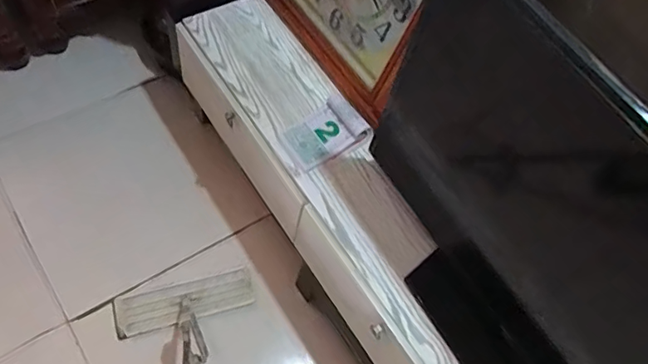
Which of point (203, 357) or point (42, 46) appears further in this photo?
point (42, 46)

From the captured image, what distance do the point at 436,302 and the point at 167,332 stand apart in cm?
69.4

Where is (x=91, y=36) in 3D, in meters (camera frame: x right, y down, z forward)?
(-0.746, -0.468, 1.672)

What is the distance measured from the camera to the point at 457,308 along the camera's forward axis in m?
1.03

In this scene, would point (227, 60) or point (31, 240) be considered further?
point (31, 240)

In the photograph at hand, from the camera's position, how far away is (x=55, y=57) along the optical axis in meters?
1.63

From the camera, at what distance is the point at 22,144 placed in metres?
1.58

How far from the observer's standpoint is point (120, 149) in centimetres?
166.5

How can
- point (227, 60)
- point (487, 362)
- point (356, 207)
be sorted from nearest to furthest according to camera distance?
point (487, 362)
point (356, 207)
point (227, 60)

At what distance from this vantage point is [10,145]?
156.8 centimetres

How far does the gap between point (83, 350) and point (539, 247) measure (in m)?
1.35

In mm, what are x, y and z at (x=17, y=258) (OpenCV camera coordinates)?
(-863, 214, 1462)

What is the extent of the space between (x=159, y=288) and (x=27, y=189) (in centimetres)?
56.3

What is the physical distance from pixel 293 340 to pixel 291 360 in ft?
0.18

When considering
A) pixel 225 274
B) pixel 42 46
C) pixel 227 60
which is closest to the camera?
pixel 227 60

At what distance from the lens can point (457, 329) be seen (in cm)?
103.6

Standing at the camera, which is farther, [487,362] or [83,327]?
[83,327]

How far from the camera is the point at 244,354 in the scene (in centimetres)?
144.6

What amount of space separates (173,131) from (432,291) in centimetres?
109.6

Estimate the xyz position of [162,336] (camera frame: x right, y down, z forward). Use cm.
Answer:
(-40.8, 39.1, 131.4)

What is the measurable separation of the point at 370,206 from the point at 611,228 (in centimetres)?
90.1

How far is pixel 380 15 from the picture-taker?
3.624ft

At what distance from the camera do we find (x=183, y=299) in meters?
1.36
